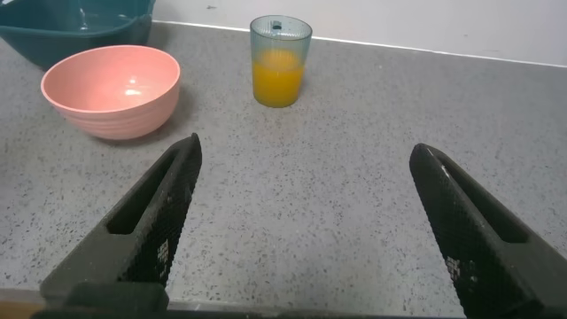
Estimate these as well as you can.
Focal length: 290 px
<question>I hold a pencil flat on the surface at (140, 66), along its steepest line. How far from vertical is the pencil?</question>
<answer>17°</answer>
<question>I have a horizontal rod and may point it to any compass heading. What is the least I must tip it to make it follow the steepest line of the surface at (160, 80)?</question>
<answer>70°</answer>
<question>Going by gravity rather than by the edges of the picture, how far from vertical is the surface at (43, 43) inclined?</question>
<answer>23°</answer>
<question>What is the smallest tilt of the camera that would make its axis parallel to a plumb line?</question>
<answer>45°</answer>
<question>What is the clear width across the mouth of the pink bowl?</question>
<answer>14 cm</answer>
